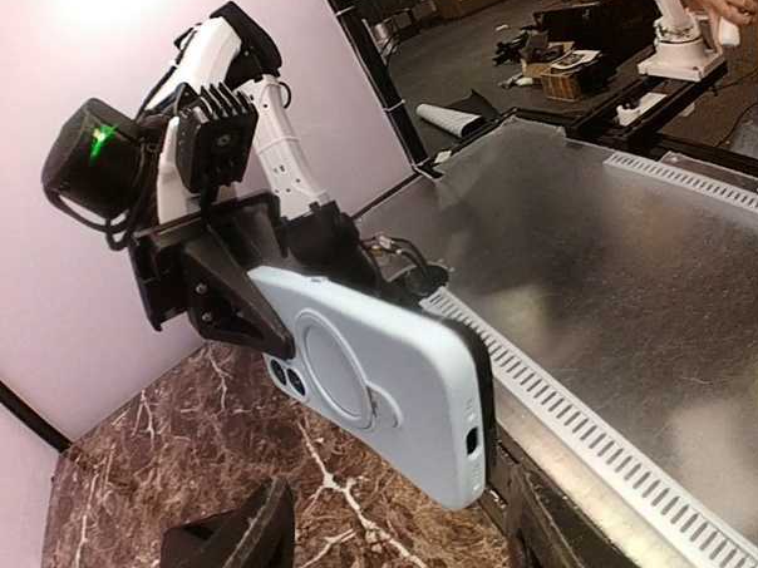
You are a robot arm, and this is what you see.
> Tell me how much farther the gripper must advance to line up with the cased phone at pixel (x=383, y=370).
2.2 inches
> Which direction and how far sideways to align the fingertips with the cased phone at pixel (x=383, y=370)?
left by 0.2 inches
